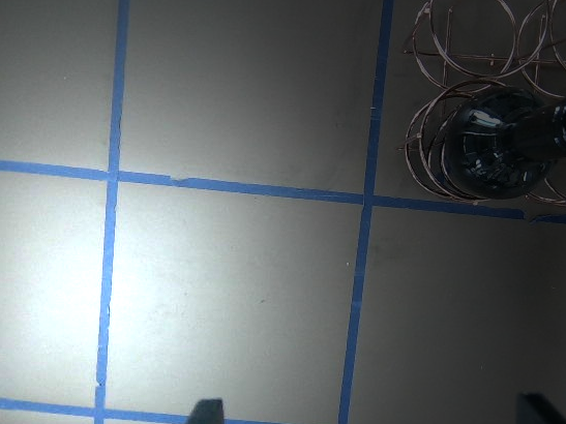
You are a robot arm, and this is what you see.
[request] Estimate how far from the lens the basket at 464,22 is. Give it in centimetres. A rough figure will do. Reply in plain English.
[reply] It's 45 cm away.
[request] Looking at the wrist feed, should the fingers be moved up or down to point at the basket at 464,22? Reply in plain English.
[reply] Go up.
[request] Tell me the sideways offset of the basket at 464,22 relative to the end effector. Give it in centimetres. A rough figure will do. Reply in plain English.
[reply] 11 cm right or so.
